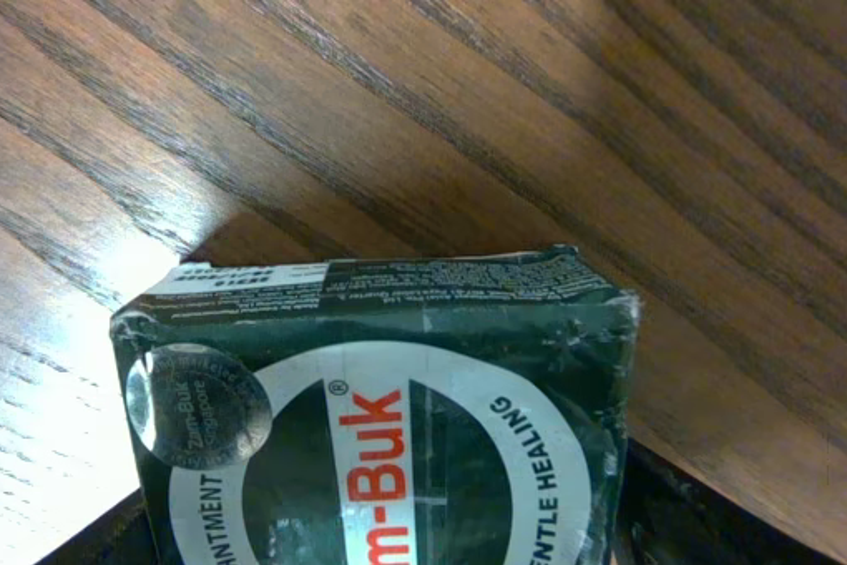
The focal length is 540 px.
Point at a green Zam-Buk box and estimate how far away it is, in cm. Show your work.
Pixel: (376, 401)
Opposite edges: (130, 422), (623, 422)
Apparent span = 623 − 130 = 493 px
Actual span ≈ 6.0 cm
Distance = focal length × actual span / apparent span = 540 × 6.0 / 493 = 6.6 cm
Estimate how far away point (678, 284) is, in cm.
8.6
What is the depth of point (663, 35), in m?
0.074
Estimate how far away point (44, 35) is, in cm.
7.3
